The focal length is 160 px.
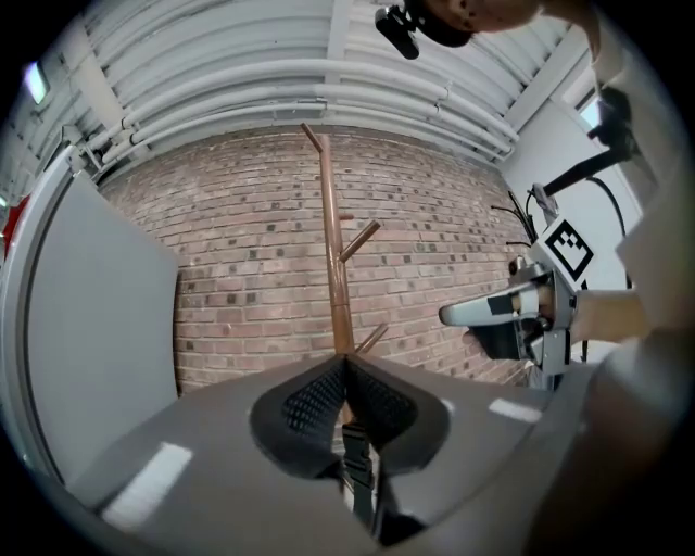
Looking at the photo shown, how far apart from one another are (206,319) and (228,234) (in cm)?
36.4

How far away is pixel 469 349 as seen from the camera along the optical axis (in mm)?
625

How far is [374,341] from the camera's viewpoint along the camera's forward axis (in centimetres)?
27.5

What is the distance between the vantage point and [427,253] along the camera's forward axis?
2.365ft

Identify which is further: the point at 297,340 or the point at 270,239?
the point at 270,239

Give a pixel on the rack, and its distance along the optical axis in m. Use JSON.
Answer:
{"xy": [332, 251], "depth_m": 0.284}

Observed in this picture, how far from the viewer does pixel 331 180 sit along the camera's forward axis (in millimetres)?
346

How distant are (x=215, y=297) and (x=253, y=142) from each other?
0.969 meters

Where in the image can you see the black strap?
(355,462)

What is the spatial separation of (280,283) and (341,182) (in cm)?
57.9

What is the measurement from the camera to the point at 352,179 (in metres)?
0.781

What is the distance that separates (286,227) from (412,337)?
2.248 feet

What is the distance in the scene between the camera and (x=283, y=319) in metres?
0.553

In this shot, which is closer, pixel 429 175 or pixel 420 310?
pixel 420 310

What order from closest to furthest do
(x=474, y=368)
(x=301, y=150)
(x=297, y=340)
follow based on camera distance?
(x=297, y=340)
(x=474, y=368)
(x=301, y=150)

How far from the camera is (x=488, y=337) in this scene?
0.133 m

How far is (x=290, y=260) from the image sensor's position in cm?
61.4

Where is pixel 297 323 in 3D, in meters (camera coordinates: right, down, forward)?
(-0.177, 0.166, 0.557)

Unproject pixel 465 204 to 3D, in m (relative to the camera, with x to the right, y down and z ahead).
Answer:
(0.789, -0.480, 0.894)
